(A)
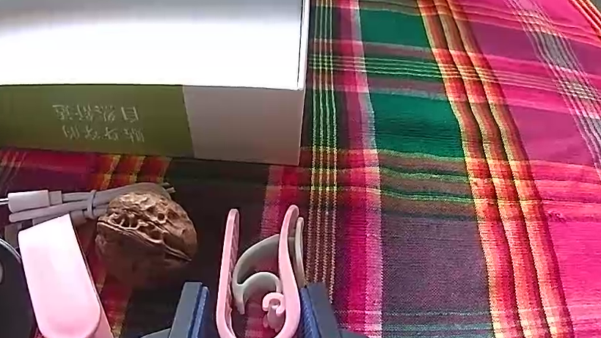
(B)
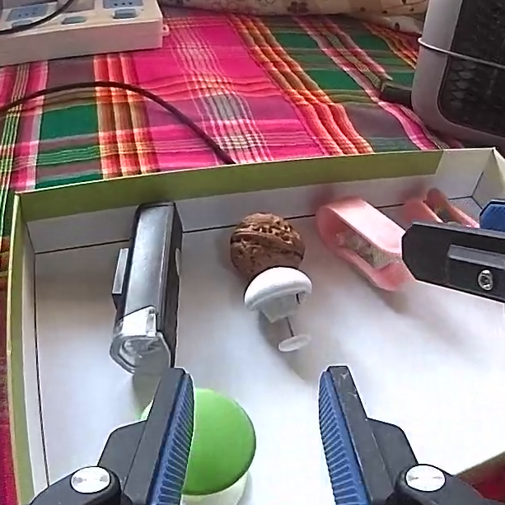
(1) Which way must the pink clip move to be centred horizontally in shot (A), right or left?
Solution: Right
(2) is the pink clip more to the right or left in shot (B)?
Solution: Right
